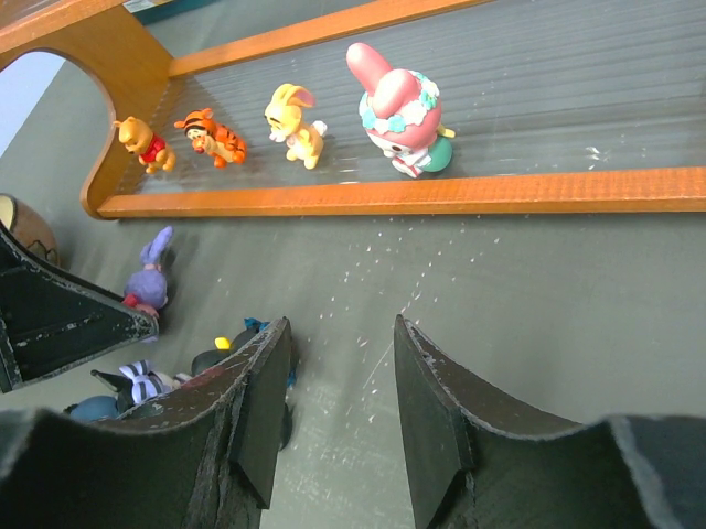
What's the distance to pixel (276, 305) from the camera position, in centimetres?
28.7cm.
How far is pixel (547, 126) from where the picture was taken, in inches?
9.7in.
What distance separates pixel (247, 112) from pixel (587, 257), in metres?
0.299m.
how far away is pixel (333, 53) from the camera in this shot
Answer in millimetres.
362mm.
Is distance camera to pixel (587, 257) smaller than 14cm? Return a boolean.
False
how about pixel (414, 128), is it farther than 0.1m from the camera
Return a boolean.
True
